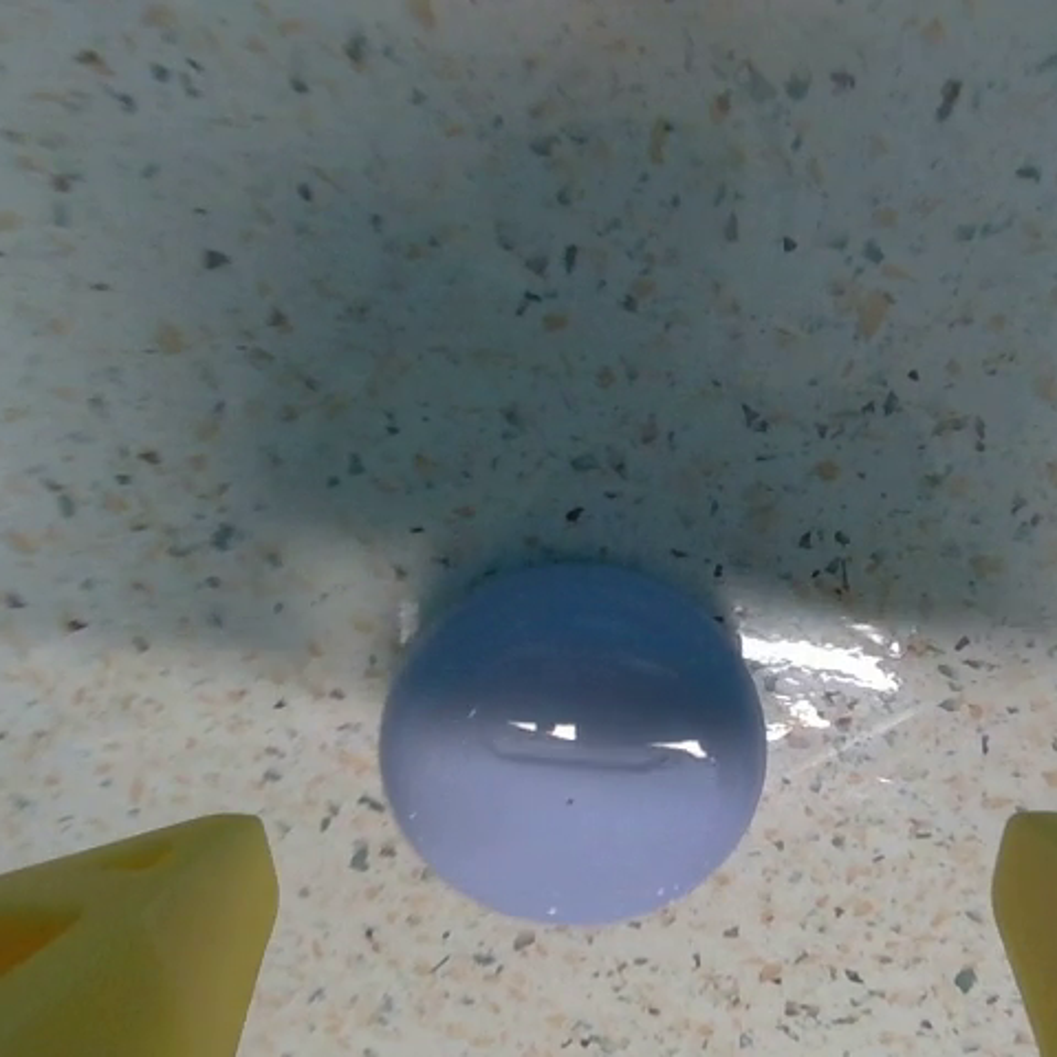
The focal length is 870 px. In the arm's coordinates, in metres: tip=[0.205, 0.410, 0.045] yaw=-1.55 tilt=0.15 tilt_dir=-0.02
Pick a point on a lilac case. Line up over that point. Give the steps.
Lilac case: pixel (573, 738)
Where the gripper would land: (631, 791)
Offset right in the image ≈ -0.007 m
Offset up in the image ≈ 0.007 m
Image right, in the arm's axes = (cos(yaw), sin(yaw)) = (cos(-1.55), sin(-1.55)) = (0.021, -1.000)
Image up, in the arm's axes = (-sin(yaw), cos(yaw)) = (1.000, 0.021)
Move = offset right × image right + offset up × image up = -0.007 × (0.021, -1.000) + 0.007 × (1.000, 0.021) = (0.007, 0.007) m
Target = tip + move = (0.205, 0.410) + (0.007, 0.007) = (0.212, 0.417) m
Distance to move = √(0.007² + 0.007²) = 0.010 m
Lined up before moving (within 0.02 m)? 0.010 < 0.02, so yes
